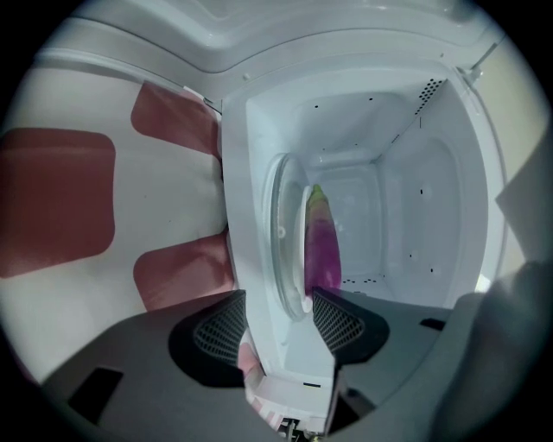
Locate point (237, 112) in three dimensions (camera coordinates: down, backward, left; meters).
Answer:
(-0.094, -0.089, 0.035)

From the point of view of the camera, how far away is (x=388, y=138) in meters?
0.151

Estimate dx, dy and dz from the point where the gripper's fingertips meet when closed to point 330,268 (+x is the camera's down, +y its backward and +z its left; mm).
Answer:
(-3, -21, -49)

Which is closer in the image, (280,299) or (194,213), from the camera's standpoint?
(194,213)

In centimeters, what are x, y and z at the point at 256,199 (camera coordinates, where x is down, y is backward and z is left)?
(-1.7, -9.7, 1.6)

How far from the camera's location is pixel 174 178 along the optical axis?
7.9 centimetres

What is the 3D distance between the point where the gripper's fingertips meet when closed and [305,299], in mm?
49

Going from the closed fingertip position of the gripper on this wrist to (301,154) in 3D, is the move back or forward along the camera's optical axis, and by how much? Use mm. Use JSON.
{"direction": "forward", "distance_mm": 121}

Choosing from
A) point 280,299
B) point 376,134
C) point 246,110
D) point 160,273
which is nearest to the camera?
point 160,273

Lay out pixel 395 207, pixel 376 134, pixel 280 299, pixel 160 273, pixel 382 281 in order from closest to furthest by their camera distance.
pixel 160 273
pixel 280 299
pixel 376 134
pixel 395 207
pixel 382 281

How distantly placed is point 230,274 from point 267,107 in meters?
0.165

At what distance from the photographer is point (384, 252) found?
252 mm

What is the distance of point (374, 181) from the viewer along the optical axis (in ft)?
0.854

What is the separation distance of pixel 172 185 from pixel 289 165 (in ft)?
0.403

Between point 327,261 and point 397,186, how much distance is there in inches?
8.26

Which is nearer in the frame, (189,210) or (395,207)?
(189,210)

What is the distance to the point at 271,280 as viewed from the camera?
10.6 centimetres

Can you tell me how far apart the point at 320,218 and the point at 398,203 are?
18.1 cm

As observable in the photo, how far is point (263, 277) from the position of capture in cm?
9.8

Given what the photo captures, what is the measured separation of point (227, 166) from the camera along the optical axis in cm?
9.7

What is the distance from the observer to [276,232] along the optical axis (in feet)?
0.363

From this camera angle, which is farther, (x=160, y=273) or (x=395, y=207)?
(x=395, y=207)

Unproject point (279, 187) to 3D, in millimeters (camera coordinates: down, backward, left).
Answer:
(-31, -115, -1)

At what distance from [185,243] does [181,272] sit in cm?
2.2

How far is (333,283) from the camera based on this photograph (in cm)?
13.0

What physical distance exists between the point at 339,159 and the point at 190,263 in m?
0.318

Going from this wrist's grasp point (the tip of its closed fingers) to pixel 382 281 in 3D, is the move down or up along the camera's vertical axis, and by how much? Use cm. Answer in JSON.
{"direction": "down", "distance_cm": 8.4}
